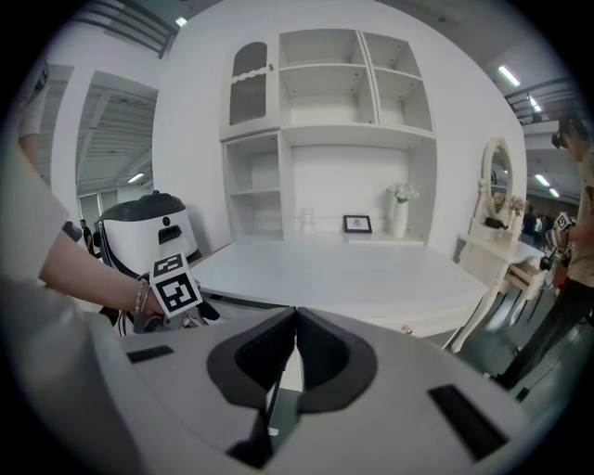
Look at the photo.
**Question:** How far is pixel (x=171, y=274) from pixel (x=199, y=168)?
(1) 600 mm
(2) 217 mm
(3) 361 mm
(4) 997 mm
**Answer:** 4

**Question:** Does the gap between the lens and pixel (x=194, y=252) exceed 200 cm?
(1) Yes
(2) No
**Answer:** 2

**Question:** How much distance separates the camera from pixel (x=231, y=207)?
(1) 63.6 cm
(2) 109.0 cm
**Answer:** 1

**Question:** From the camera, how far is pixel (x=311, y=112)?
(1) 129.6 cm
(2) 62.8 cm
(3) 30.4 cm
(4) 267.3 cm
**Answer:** 2

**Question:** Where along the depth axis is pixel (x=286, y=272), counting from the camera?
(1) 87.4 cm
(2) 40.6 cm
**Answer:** 2

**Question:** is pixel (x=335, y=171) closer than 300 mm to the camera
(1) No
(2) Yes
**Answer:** 1

